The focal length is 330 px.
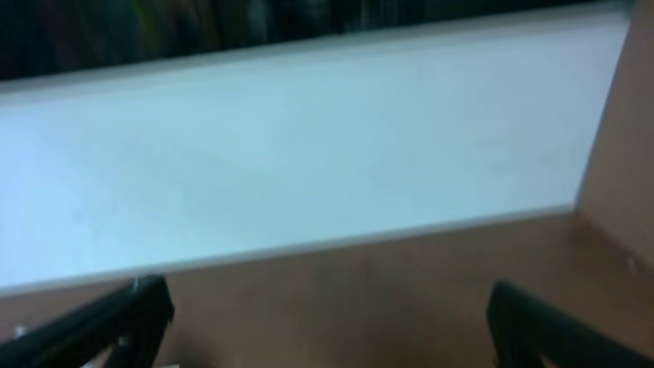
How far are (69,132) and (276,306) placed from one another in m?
0.437

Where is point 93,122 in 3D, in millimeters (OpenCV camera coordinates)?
(-362, -95, 517)

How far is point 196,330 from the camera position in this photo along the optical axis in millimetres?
541

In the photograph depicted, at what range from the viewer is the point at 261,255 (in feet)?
2.224

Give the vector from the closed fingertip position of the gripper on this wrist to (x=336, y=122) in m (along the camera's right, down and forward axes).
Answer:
(0.021, -0.135, 0.458)

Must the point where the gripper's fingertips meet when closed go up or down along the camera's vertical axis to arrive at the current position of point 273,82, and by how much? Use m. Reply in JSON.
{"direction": "up", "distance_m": 0.190}

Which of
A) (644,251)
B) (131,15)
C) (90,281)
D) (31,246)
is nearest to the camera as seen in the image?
(131,15)

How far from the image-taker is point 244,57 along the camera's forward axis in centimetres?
51.4

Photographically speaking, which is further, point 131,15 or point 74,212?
point 74,212

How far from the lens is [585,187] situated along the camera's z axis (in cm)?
65.4

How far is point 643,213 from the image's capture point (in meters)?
0.550

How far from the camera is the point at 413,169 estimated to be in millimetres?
609

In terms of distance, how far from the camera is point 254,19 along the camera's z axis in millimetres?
523

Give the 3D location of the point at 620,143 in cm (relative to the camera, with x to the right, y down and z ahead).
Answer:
(51.5, -6.8, 57.0)

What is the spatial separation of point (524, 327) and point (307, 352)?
0.466 metres

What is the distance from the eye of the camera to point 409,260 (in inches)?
24.64

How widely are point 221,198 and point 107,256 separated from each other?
0.267m

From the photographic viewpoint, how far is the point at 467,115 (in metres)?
0.567

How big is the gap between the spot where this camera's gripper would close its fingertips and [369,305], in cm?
48.6

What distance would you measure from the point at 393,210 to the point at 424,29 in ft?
1.067

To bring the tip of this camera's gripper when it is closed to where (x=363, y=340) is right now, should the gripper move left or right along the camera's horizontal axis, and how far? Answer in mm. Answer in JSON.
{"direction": "right", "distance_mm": 59}

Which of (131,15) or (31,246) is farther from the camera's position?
(31,246)

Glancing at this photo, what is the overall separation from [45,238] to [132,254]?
5.98 inches

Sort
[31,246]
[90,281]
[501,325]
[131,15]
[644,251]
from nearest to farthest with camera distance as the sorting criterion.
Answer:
[501,325] < [131,15] < [644,251] < [31,246] < [90,281]

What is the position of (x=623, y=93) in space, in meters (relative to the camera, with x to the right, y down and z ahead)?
(0.504, -0.150, 0.552)

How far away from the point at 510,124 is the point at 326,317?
1.508 ft

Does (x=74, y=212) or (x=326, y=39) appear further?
(x=74, y=212)
